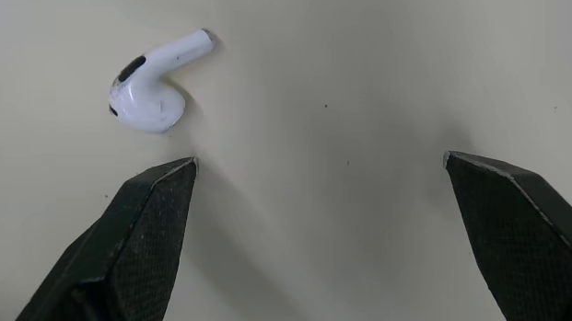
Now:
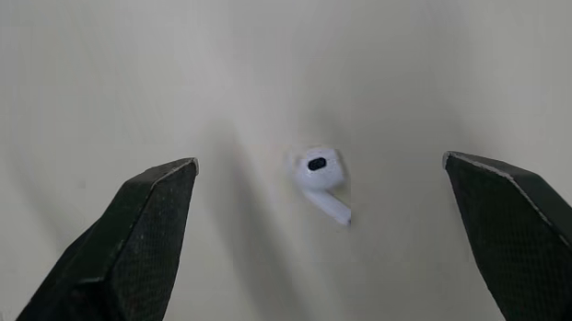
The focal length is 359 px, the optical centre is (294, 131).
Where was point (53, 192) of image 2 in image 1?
out of view
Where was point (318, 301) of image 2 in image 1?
[205, 207]
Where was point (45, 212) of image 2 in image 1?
out of view
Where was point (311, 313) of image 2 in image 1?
[203, 224]
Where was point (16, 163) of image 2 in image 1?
out of view
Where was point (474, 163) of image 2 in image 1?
on the gripper
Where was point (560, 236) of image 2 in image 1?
on the gripper
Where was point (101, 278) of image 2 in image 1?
on the gripper
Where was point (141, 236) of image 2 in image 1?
on the gripper
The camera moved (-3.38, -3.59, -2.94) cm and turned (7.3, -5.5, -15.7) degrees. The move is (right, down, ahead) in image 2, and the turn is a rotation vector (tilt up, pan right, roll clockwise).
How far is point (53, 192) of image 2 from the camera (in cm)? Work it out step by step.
In image 1: out of view, so can't triangulate
Depth by eye ~ 13.8 cm
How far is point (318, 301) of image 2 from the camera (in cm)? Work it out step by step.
In image 1: (205, 207)
Lens distortion: small
Without the rotation = (205, 207) rotated by (-7.3, 5.5, 15.7) degrees = (215, 231)
Shift in x = 215 - 318 = -103 px
Pixels from centre = 215 - 294 = -79 px
Depth = (focal length * move right - pixels from centre * move ahead) / shift = (359 * (-3.38) - (-79) * (-2.94)) / (-103) = (-1213.42 - 232.26) / (-103) = -1445.68 / (-103) = 14.0 cm
